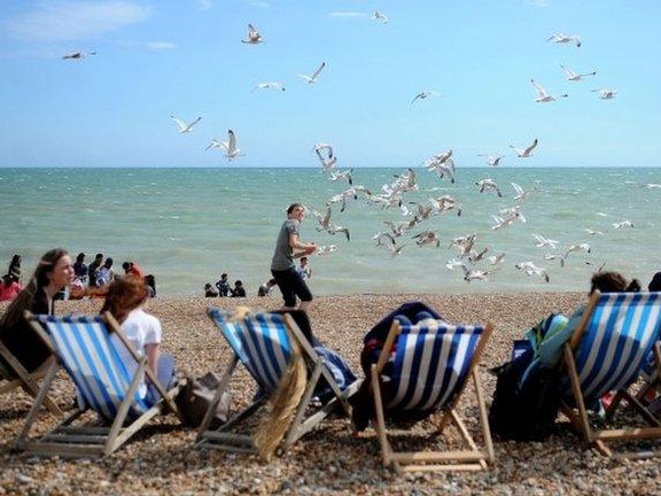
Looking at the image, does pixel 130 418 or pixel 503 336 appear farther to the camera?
pixel 503 336

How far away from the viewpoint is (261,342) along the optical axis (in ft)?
16.0

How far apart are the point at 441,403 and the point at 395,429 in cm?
52

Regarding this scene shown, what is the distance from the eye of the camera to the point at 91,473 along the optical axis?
446 centimetres

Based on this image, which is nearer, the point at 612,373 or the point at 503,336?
the point at 612,373

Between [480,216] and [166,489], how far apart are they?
4458cm

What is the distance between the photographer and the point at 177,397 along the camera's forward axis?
529 cm

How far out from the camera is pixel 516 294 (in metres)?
15.7

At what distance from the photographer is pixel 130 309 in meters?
5.16

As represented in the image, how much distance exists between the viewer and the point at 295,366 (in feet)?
15.8

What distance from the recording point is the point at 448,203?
1477 centimetres

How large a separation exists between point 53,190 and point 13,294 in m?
60.8

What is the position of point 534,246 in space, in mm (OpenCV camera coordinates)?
(7095, -60, 30993)

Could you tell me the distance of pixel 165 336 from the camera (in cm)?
948

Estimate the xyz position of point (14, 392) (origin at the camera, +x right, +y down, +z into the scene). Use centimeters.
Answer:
(-220, 100, 626)

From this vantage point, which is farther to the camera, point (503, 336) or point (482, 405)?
point (503, 336)

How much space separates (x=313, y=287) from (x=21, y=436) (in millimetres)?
16010

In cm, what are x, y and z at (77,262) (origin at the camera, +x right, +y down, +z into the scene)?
(-490, 28, 1744)

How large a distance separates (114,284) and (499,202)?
59814 mm

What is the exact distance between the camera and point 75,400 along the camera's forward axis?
6.05m

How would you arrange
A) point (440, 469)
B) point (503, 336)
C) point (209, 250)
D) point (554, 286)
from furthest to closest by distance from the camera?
point (209, 250) → point (554, 286) → point (503, 336) → point (440, 469)

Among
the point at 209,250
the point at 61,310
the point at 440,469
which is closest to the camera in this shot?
the point at 440,469

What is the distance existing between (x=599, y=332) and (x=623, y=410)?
119 cm
